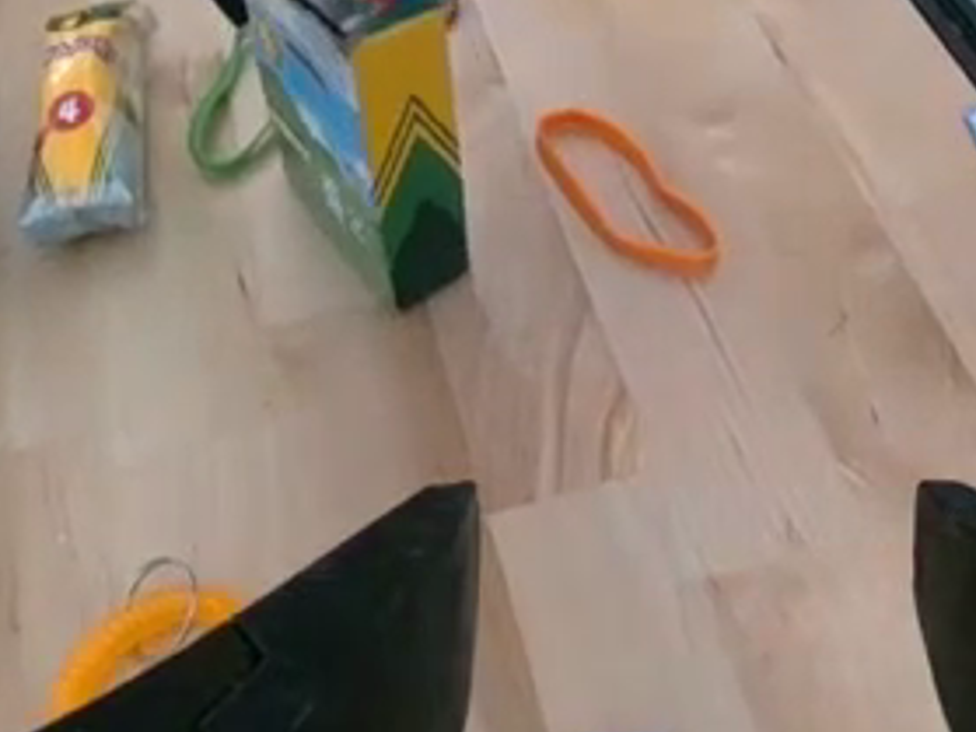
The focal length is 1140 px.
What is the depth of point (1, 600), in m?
0.284
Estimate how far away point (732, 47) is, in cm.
39.5
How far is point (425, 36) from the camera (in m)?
0.267
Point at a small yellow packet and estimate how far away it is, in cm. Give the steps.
Location: (89, 155)
Edge pixels: (44, 120), (145, 124)
Apparent size = sqrt((145 - 44)**2 + (124 - 120)**2) = 101 px
Real size ~ 3.0 cm
Distance = focal length * real size / apparent size = 1140 * 3.0 / 101 = 33.9 cm
